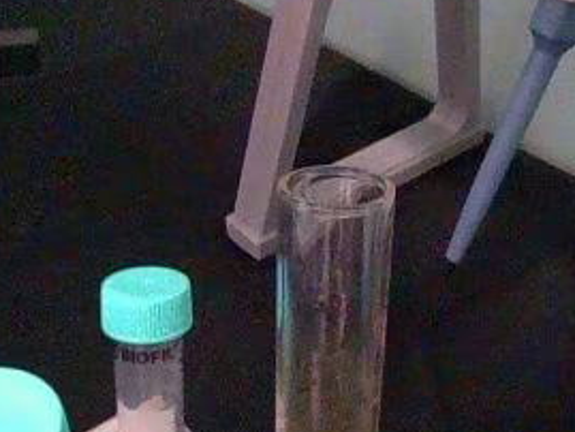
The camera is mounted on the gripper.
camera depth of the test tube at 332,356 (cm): 12
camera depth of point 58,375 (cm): 33
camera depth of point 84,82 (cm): 52
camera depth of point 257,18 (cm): 60
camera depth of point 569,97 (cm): 44
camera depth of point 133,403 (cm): 20
